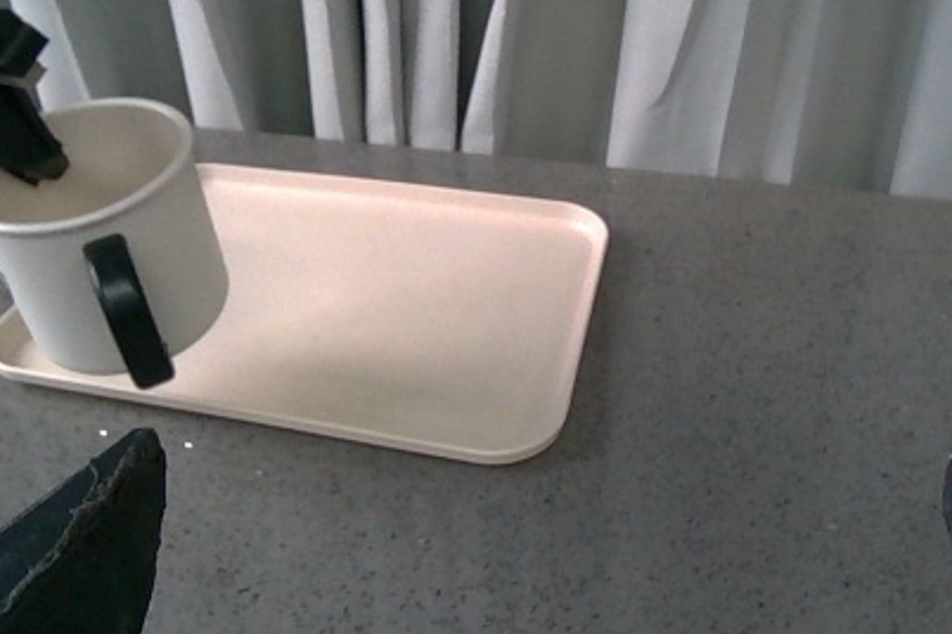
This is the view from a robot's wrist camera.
The mug sits 11.5in from the gripper's fingertips.
